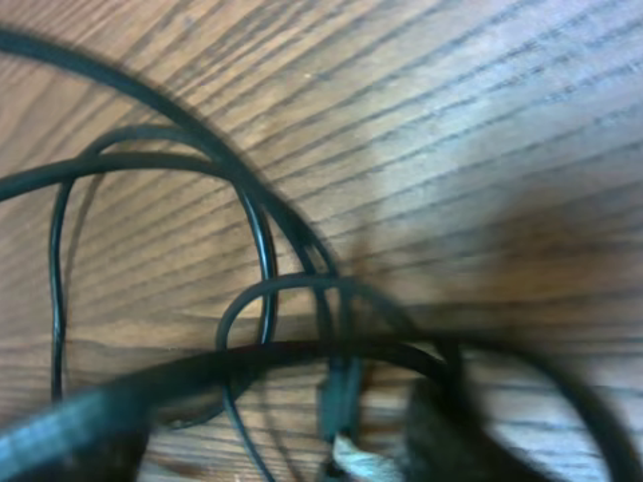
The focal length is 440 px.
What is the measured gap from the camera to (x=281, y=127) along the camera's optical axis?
5.45 inches

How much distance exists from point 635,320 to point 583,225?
24 millimetres

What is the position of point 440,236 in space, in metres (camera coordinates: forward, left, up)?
(0.122, -0.032, 0.001)

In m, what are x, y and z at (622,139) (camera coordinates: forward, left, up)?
(0.103, -0.067, 0.023)

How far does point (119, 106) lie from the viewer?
16.8 centimetres

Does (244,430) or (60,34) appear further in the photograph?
(60,34)

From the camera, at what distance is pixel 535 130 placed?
11.0 centimetres

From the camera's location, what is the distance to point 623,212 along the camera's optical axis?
0.343ft

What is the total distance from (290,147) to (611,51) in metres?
0.084

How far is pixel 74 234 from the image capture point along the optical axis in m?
0.190

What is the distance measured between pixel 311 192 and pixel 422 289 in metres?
0.044

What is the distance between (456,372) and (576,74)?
0.081m

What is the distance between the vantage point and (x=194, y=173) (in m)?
0.156

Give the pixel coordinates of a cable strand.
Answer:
(335, 382)

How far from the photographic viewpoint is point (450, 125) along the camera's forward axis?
0.118m

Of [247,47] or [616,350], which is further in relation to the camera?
[247,47]

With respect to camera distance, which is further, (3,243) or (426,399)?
(3,243)

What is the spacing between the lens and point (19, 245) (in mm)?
210
